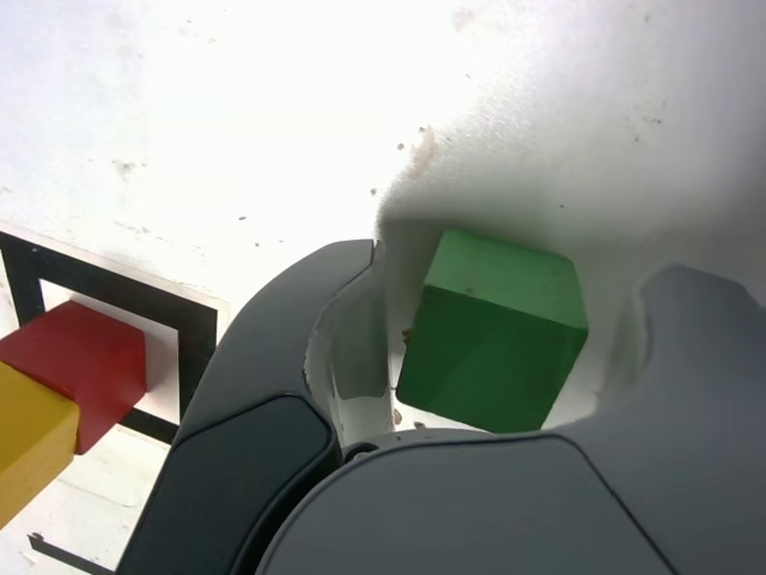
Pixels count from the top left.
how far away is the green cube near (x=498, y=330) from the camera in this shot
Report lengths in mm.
About 113mm.

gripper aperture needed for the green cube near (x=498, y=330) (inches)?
About 1.5in.

